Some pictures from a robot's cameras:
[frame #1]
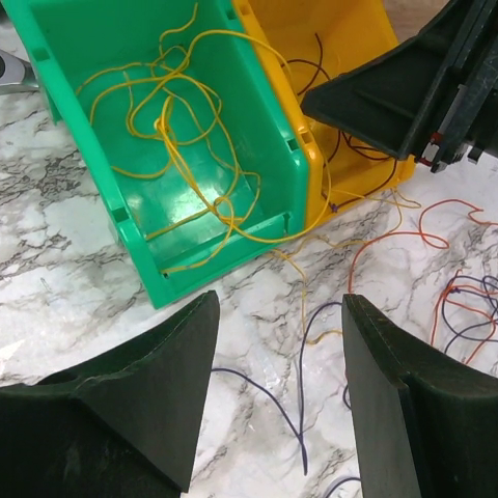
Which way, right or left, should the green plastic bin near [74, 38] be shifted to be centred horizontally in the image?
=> right
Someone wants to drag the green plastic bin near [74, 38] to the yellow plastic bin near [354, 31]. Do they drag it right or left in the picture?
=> right
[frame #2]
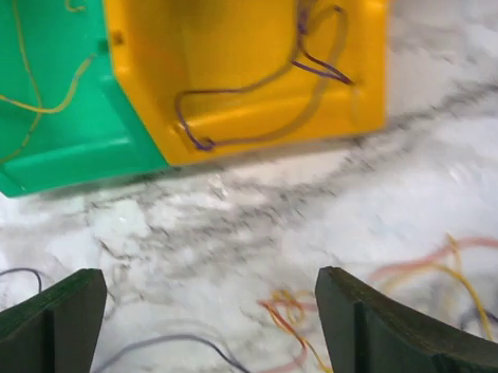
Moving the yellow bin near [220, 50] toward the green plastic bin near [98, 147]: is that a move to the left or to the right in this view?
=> left
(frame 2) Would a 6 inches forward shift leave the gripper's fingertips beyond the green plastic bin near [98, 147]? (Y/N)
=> Y
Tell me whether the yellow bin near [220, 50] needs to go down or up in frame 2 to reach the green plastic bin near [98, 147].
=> down
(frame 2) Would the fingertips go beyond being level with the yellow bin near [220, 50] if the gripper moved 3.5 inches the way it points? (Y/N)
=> N
